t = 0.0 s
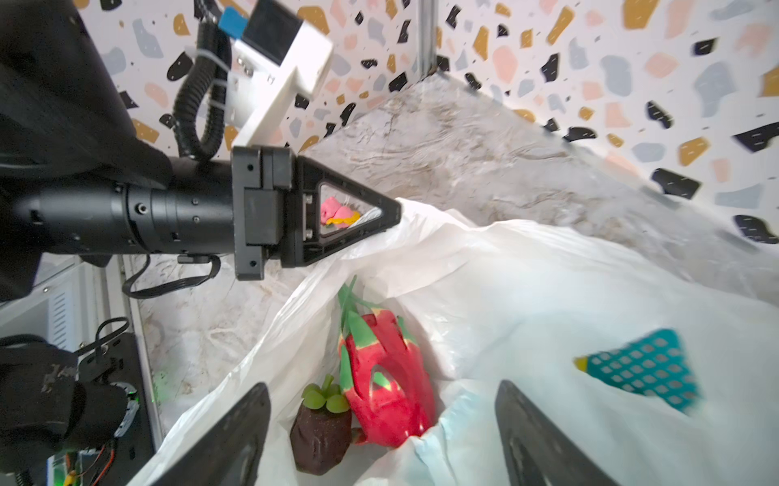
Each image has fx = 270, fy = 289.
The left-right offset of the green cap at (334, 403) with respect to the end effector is 4.3 centimeters to the left.
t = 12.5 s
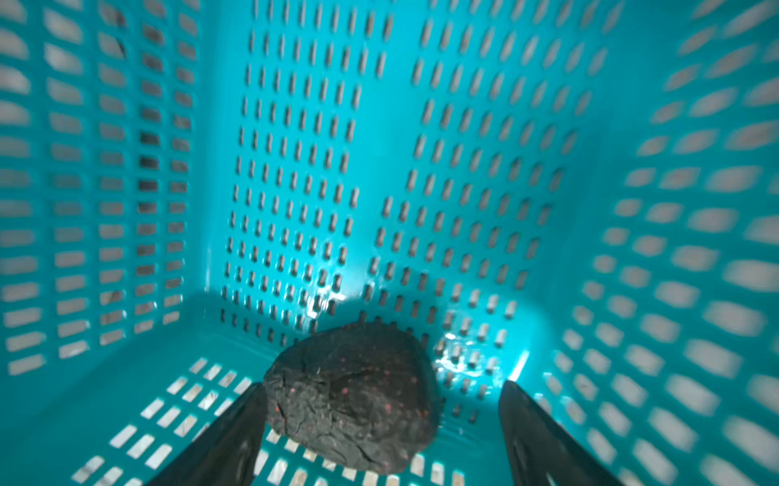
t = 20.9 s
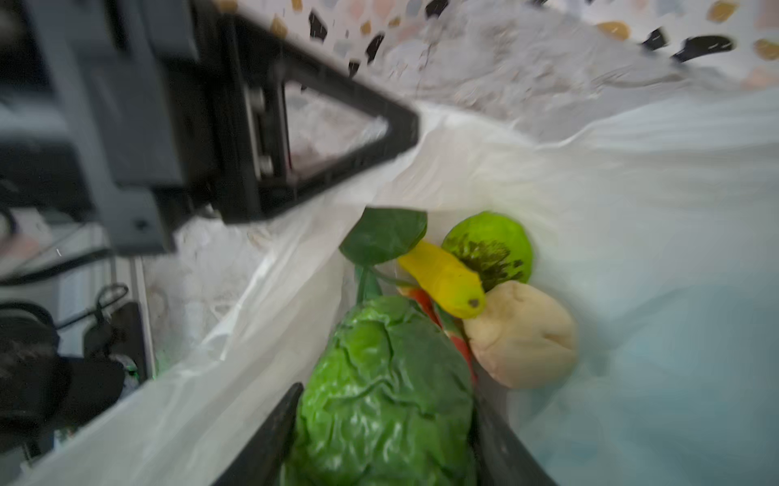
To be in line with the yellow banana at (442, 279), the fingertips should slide 4.2 centimeters to the right.
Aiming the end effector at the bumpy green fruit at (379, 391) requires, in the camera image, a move up.
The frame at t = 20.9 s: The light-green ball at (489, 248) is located 15.7 centimeters from the end effector's fingertips.
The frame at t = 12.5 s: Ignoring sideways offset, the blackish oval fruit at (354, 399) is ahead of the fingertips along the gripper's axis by 0.8 centimeters.
